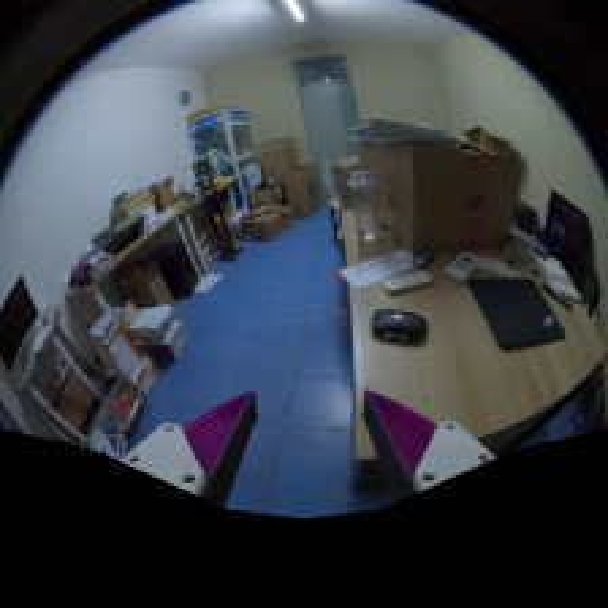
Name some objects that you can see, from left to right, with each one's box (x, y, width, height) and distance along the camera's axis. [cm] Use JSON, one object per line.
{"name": "cardboard box", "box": [111, 187, 44, 36], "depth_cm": 164.4}
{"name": "cardboard box", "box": [117, 263, 57, 44], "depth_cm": 161.8}
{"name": "cardboard box", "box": [149, 179, 27, 33], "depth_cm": 185.6}
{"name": "cardboard box", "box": [242, 212, 51, 30], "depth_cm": 257.2}
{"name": "cardboard box", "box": [247, 185, 38, 24], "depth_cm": 290.6}
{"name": "cardboard box", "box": [258, 138, 41, 47], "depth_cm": 275.6}
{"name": "cardboard box", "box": [285, 166, 35, 51], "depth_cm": 284.7}
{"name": "white paper sheet", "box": [342, 250, 73, 38], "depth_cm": 57.5}
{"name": "clear plastic bottle", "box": [347, 171, 33, 71], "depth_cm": 56.9}
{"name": "book stack", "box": [347, 119, 106, 25], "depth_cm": 43.5}
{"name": "cardboard box", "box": [358, 141, 160, 111], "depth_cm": 48.2}
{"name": "black computer mouse", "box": [372, 309, 57, 33], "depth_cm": 38.1}
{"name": "white calculator", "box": [383, 271, 49, 22], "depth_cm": 48.4}
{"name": "white paper sheet", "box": [461, 252, 60, 25], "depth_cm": 50.9}

